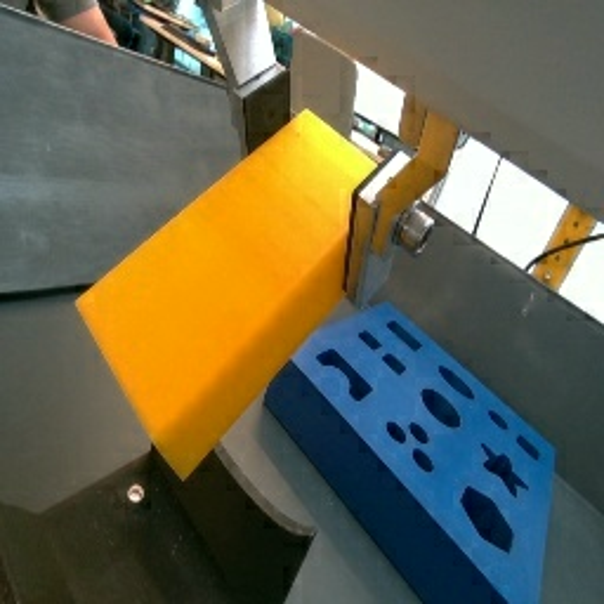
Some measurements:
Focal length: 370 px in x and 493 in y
### For this photo, is the spot at pixel 119,388 or the spot at pixel 79,112 closer to the camera?
spot at pixel 119,388

### Of the spot at pixel 378,522 and the spot at pixel 421,291, which has the smaller depth?
spot at pixel 378,522

### Need depth of the spot at pixel 116,385 from the camera. Use inches.
12

